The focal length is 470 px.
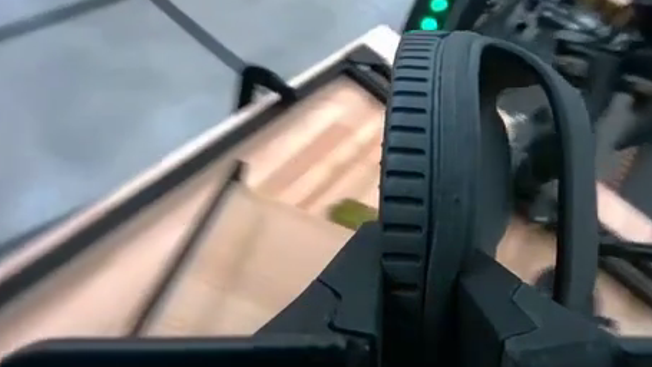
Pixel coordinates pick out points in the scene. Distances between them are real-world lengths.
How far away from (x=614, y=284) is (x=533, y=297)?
30.79 inches

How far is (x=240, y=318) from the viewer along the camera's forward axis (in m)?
0.400

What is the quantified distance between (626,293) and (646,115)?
42.2 centimetres

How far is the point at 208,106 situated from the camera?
1.864m

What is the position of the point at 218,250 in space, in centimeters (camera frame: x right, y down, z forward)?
(-9.5, 6.0, 43.1)

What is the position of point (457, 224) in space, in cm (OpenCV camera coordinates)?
(2.4, 0.7, 8.3)

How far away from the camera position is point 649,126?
0.399 metres

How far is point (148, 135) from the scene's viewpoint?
172.2 centimetres

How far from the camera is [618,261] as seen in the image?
71.5cm

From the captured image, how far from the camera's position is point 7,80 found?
1.704 meters

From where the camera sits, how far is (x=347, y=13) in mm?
2445

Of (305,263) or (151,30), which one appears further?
(151,30)

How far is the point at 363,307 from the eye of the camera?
0.067 metres

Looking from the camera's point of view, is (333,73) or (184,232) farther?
(333,73)

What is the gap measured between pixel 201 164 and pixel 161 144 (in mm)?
1147

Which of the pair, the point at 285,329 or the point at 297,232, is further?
the point at 297,232

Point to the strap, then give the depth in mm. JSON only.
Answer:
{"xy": [569, 149], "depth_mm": 104}

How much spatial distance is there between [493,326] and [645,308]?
815 mm
